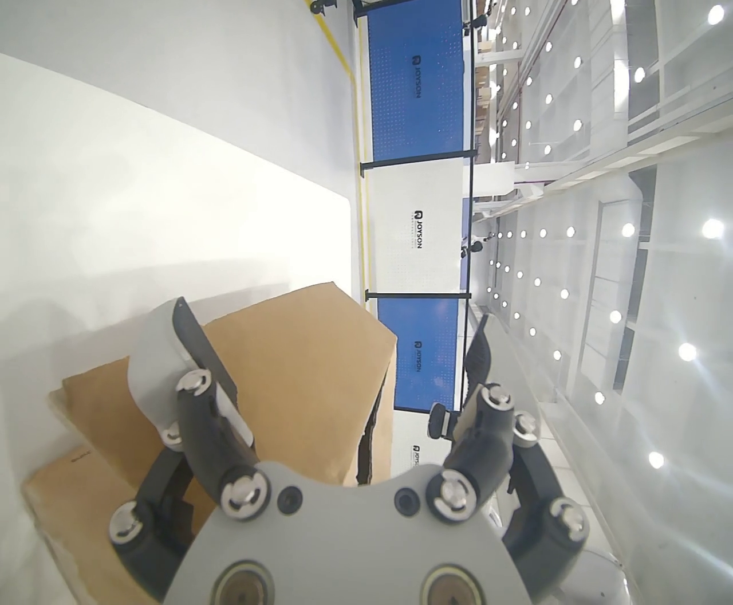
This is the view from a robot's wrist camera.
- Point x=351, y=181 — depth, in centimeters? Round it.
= 273
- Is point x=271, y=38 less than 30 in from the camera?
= no
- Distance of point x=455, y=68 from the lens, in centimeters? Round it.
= 249
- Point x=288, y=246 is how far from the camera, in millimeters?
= 386
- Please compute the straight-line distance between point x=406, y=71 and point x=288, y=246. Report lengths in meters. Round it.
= 3.26
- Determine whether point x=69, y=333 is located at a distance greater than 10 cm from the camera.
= yes
